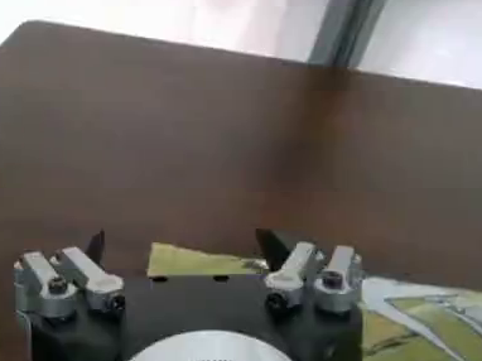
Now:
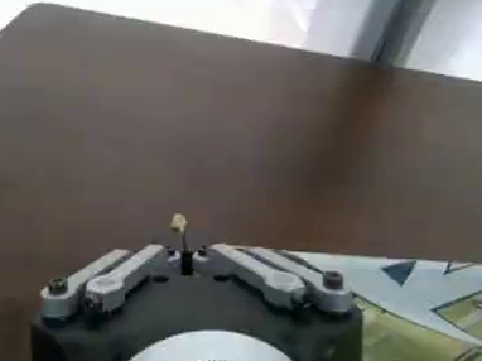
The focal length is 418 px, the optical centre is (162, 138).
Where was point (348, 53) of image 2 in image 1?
[307, 59]
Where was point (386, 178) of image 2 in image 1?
[314, 164]
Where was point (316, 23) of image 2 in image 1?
[278, 32]
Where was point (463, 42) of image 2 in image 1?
[408, 46]
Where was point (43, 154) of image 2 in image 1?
[39, 152]
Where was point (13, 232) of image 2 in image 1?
[18, 210]
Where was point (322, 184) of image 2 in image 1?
[261, 170]
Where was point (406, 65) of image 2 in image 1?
[360, 67]
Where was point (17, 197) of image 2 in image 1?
[20, 184]
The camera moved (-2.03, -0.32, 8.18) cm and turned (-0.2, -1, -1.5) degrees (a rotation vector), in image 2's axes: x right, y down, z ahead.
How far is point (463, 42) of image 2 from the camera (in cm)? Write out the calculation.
In image 1: (408, 46)
Lens distortion: small
Without the rotation = (408, 46) rotated by (0.2, 1, 1.5) degrees = (420, 50)
Disparity in x = 420 - 463 = -43 px
Pixels from centre = 420 - 162 = 258 px
Depth = (focal length * move right - pixels from centre * move ahead) / disparity = (418 * (-2.03) - 258 * 8.18) / (-43) = (-848.54 - 2110.44) / (-43) = -2958.98 / (-43) = 68.8 cm
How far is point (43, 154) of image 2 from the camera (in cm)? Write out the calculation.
In image 1: (39, 152)
Lens distortion: small
Without the rotation = (39, 152) rotated by (0.2, 1, 1.5) degrees = (47, 147)
Disparity in y = 147 - 154 = -7 px, too small to triangulate
Estimated depth: about 30.7 cm
